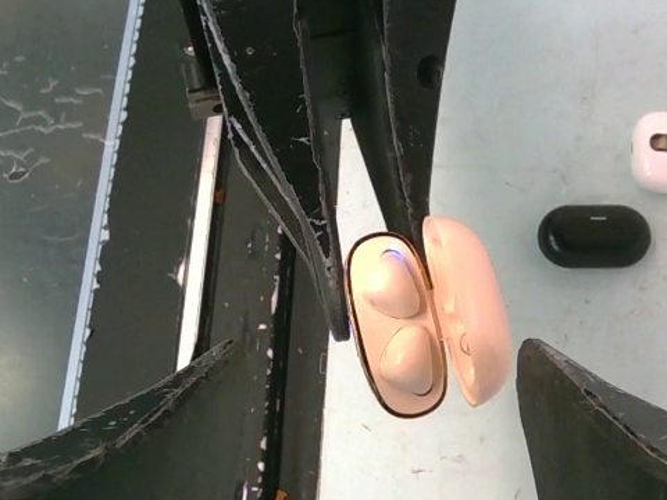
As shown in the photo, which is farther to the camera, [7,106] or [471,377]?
[7,106]

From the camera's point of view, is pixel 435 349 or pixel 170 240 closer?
pixel 435 349

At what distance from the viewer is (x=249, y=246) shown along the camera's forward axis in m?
0.394

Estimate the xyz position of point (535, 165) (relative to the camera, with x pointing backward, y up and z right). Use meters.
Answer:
(-0.387, 0.055, 0.133)

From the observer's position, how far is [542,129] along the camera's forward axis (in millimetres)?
394

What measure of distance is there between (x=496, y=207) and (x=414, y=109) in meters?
0.234

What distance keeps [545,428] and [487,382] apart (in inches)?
1.32

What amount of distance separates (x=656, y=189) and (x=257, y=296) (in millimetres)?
260

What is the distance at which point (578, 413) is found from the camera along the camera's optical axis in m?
0.095

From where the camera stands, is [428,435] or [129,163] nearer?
[428,435]

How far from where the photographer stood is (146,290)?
0.391 meters

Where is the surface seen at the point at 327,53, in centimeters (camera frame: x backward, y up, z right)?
(-17.9, 5.8, -0.1)

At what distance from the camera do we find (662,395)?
0.333 m

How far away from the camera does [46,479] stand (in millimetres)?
71

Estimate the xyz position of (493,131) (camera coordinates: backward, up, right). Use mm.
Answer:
(-399, 80, 108)

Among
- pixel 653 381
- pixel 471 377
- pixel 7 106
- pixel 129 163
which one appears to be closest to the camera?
pixel 471 377

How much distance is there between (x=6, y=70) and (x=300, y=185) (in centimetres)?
38.6

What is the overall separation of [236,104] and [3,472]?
5.00 inches

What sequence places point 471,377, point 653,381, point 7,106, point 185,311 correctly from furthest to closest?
point 7,106, point 185,311, point 653,381, point 471,377

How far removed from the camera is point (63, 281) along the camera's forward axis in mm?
401

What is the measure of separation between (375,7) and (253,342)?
0.255 m

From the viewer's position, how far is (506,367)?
0.152 meters

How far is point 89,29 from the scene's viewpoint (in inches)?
18.18
